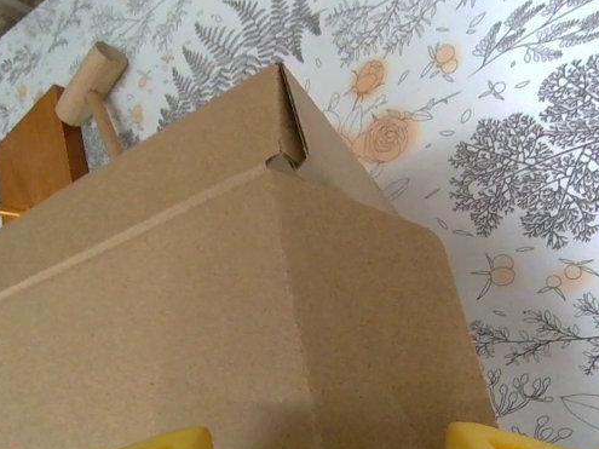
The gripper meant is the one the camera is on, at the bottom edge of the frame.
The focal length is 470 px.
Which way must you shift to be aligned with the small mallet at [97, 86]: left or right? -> left
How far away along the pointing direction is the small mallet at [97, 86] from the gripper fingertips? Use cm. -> 34.8
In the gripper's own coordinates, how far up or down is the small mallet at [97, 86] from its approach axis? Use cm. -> 4.3 up
